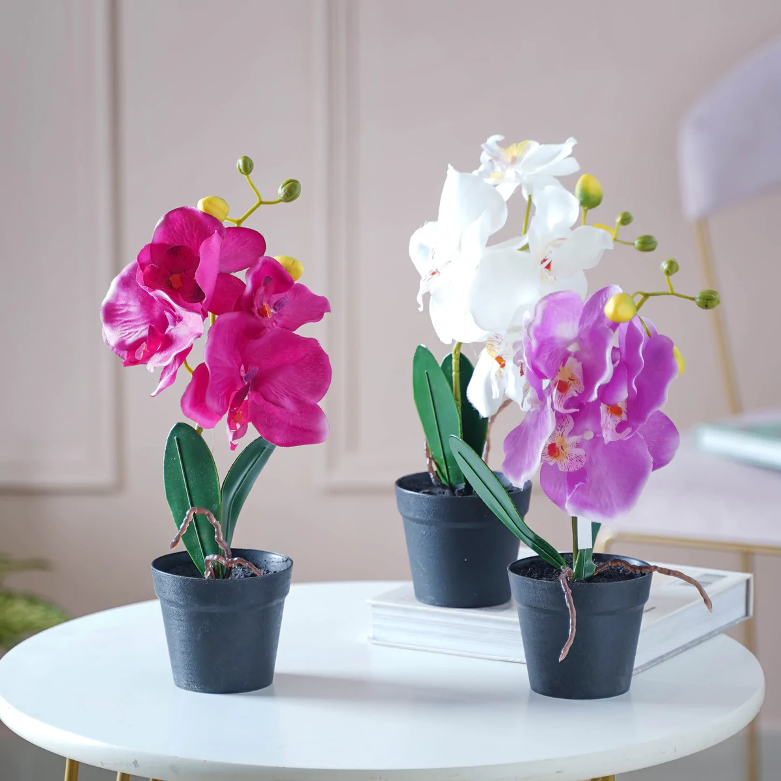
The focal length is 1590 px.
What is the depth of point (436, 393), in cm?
115.1
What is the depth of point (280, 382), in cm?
100.4
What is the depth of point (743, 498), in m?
1.495
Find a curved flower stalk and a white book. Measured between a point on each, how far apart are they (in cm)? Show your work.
Curved flower stalk: pixel (232, 353), depth ≈ 98.5 cm
White book: pixel (503, 630), depth ≈ 112.3 cm
Difference in the image plane ≈ 26.1 cm
Depth difference = 112.3 - 98.5 = 13.8 cm
Distance = √(difference in the image plane² + depth difference²) = √(26.1² + 13.8²) = 29.5 cm
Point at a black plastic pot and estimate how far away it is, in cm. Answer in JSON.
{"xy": [592, 635], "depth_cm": 100.8}
